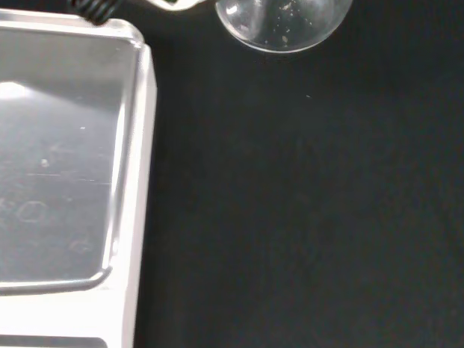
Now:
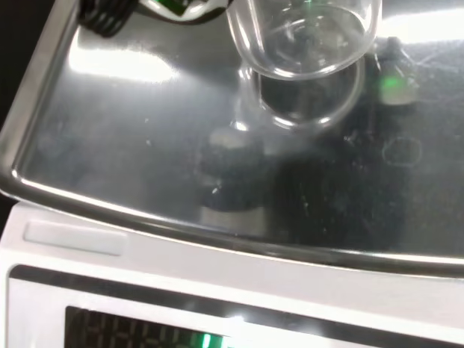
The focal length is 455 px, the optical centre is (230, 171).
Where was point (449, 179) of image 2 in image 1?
[62, 227]
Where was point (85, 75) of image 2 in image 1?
out of view
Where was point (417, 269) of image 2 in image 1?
[32, 290]
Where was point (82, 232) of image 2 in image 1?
out of view
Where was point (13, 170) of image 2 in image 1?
out of view
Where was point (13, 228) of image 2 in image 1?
out of view
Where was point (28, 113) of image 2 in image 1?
out of view
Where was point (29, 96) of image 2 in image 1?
out of view
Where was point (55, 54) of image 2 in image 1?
out of view
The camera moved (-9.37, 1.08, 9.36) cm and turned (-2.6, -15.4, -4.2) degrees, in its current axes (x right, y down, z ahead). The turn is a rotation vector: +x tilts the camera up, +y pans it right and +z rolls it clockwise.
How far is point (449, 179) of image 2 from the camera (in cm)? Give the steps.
Match in image 1: (62, 227)
Lens distortion: small
Without the rotation = (62, 227) rotated by (2.6, 15.4, 4.2) degrees = (189, 196)
Shift in x = 189 - 449 = -260 px
Pixels from centre = 189 - 230 = -41 px
Depth = (focal length * move right - pixels from centre * move ahead) / shift = (455 * (-9.37) - (-41) * 9.36) / (-260) = (-4263.35 - (-383.76)) / (-260) = -3879.59 / (-260) = 14.9 cm
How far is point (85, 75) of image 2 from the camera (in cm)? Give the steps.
Match in image 1: out of view, so can't triangulate
Estimated depth ≈ 18.5 cm
